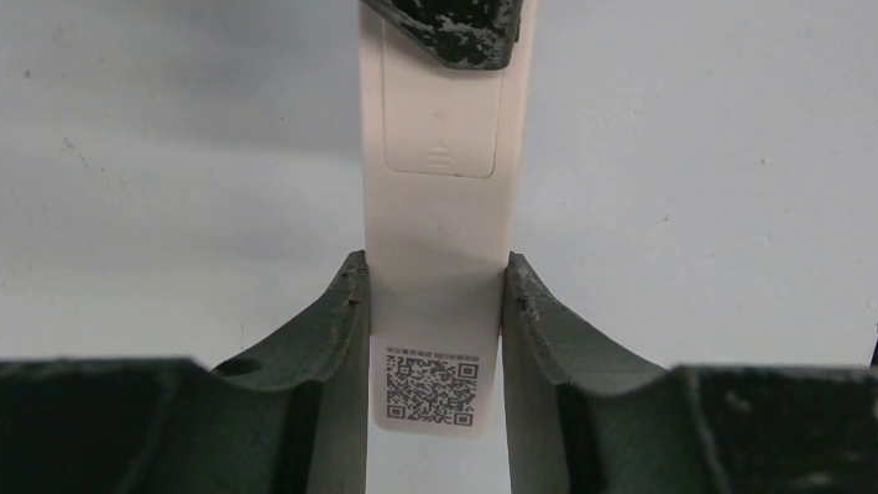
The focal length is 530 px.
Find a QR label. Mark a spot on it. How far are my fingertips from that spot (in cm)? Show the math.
Where the fingertips would meet: at (445, 266), depth ≈ 14.9 cm
QR label: at (430, 391), depth ≈ 14.7 cm
Ahead = object depth - fingertip depth = 14.7 - 14.9 = -0.2 cm
Right of the fingertips ≈ -0.4 cm
Down from the fingertips ≈ 3.5 cm
Straight-line distance = √(ahead² + right² + down²) = √((-0.2)² + (-0.4)² + 3.5²) = 3.5 cm
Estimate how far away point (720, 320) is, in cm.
24.1
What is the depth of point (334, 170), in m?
0.273
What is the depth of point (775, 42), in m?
0.214
